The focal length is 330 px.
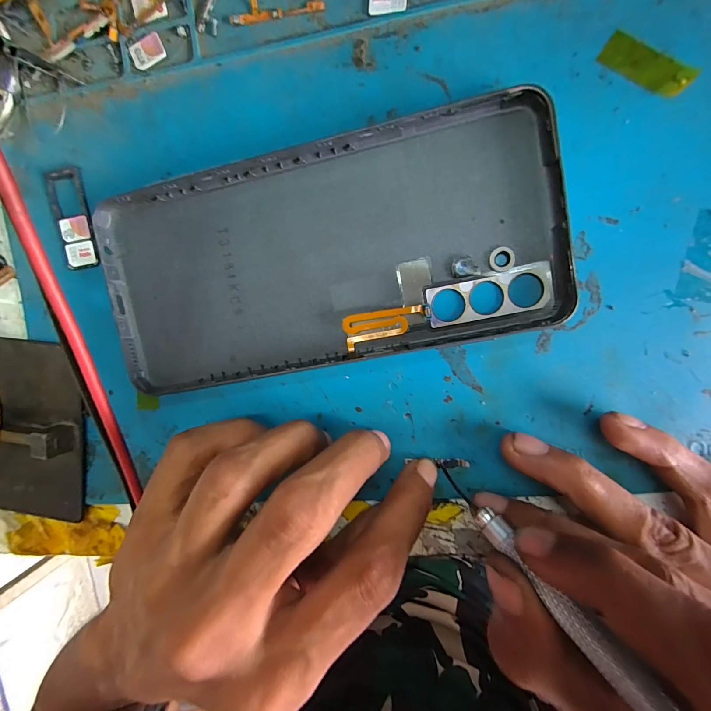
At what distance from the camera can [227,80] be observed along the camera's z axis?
0.121 meters

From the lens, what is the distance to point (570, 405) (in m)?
0.117

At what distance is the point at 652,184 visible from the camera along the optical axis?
0.350 ft

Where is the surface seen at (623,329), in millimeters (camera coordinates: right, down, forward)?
(90, -9, 112)

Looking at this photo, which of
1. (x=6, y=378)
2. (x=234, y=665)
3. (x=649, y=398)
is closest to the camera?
(x=234, y=665)

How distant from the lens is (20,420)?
14.8cm

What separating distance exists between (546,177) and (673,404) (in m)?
0.087

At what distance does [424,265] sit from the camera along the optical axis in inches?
4.63

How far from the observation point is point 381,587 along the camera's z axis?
0.302ft

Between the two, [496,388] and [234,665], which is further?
[496,388]

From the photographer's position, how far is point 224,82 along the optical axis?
12.1 cm

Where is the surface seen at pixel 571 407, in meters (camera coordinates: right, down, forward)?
(0.076, 0.018, 0.117)

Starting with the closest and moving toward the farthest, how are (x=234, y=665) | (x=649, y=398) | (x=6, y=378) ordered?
1. (x=234, y=665)
2. (x=649, y=398)
3. (x=6, y=378)

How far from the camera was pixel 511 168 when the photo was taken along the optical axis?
0.110 meters

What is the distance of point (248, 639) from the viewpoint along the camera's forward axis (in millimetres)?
89

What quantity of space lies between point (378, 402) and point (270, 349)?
0.150ft

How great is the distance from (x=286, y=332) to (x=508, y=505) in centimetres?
9.8

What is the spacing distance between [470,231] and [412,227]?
2.0 centimetres

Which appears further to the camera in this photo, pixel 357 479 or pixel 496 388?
pixel 496 388

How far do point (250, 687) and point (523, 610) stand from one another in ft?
0.246

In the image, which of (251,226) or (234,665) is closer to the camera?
(234,665)

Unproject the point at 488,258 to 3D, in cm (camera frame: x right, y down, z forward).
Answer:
(4.6, -3.3, 11.4)

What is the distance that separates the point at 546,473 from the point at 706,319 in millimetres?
72
